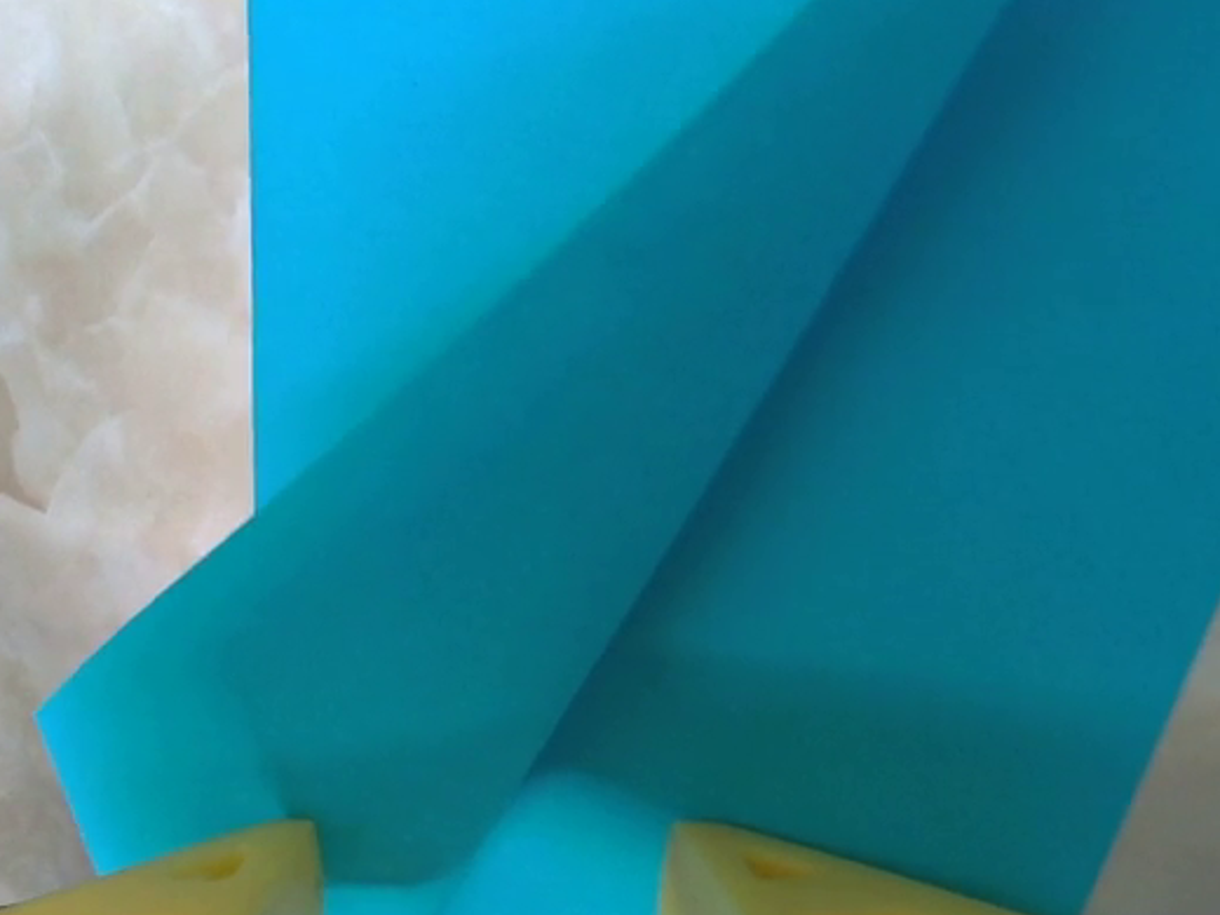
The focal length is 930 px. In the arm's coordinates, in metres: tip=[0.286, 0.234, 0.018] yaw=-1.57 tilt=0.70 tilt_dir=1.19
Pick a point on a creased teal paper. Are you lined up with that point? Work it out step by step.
Creased teal paper: at (364, 669)
Spot straight below the gripper: (563, 815)
Error right in the picture ≈ -0.009 m
Error up in the picture ≈ 0.021 m
Picture right, in the arm's axes = (cos(yaw), sin(yaw)) = (cos(-1.57), sin(-1.57)) = (0.001, -1.000)
Picture up, in the arm's axes = (-sin(yaw), cos(yaw)) = (1.000, 0.001)
Move = error right × picture right + error up × picture up = -0.009 × (0.001, -1.000) + 0.021 × (1.000, 0.001) = (0.021, 0.009) m
New position = tip + move = (0.286, 0.234) + (0.021, 0.009) = (0.307, 0.243) m
Length of the move = √(0.021² + 0.009²) = 0.023 m
Lined up (within 0.02 m)? 0.023 ≥ 0.02, so no
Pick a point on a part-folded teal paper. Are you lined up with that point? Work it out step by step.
Part-folded teal paper: at (573, 177)
Spot straight below the gripper: (563, 815)
Error right in the picture ≈ 0.004 m
Error up in the picture ≈ 0.066 m
Picture right, in the arm's axes = (cos(yaw), sin(yaw)) = (cos(-1.57), sin(-1.57)) = (0.001, -1.000)
Picture up, in the arm's axes = (-sin(yaw), cos(yaw)) = (1.000, 0.001)
Move = error right × picture right + error up × picture up = 0.004 × (0.001, -1.000) + 0.066 × (1.000, 0.001) = (0.066, -0.004) m
New position = tip + move = (0.286, 0.234) + (0.066, -0.004) = (0.352, 0.230) m
Length of the move = √(0.066² + (-0.004)²) = 0.066 m
Lined up (within 0.02 m)? 0.066 ≥ 0.02, so no
